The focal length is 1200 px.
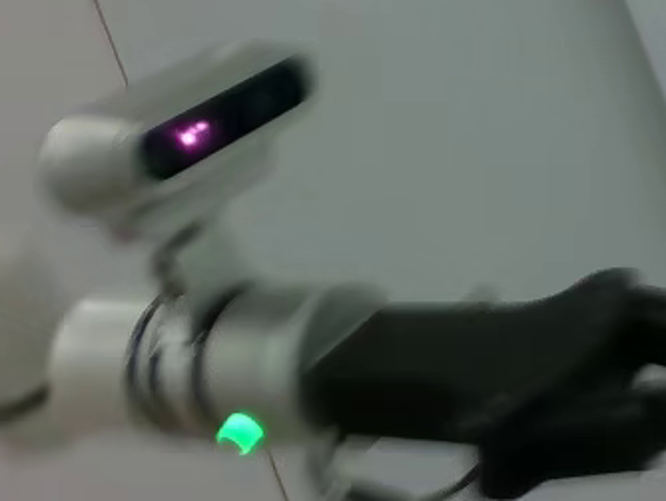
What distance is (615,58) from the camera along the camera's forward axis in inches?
35.05

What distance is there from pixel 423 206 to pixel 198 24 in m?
0.20

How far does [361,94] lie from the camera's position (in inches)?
34.05

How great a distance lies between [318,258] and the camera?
84.7 cm

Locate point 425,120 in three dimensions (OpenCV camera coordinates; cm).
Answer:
(6.7, -9.4, 86.8)

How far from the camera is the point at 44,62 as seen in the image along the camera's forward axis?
0.84m

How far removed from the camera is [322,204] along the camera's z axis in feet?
2.80

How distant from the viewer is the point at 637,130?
2.906 feet

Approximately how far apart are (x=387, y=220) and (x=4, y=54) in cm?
27.8

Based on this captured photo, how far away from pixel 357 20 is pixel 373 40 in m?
0.02

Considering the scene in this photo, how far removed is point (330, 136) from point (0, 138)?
21.7 cm

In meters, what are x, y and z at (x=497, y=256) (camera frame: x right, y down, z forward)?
(0.118, 0.004, 0.861)

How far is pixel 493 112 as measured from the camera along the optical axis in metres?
0.87

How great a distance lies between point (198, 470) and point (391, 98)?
0.955ft

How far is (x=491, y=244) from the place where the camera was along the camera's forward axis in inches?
33.92

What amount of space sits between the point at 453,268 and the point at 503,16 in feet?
0.63

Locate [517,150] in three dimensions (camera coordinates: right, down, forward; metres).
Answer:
(0.134, -0.073, 0.873)

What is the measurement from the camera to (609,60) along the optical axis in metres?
0.89
